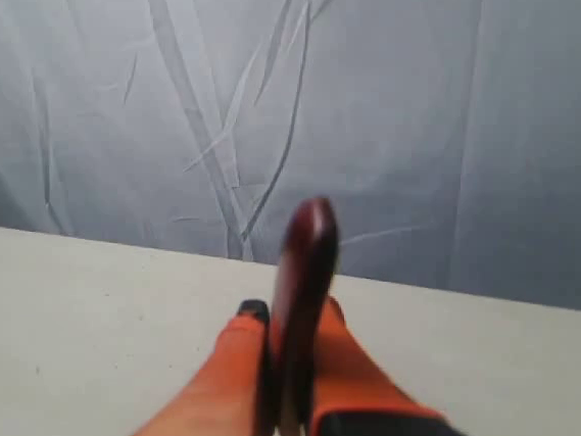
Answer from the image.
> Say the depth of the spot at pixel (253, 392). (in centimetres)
around 7.9 cm
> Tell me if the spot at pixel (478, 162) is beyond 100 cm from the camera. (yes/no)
no
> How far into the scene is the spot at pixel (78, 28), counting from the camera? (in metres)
around 0.525 m
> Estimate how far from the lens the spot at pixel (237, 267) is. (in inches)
around 18.2 in
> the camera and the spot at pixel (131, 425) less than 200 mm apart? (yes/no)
no
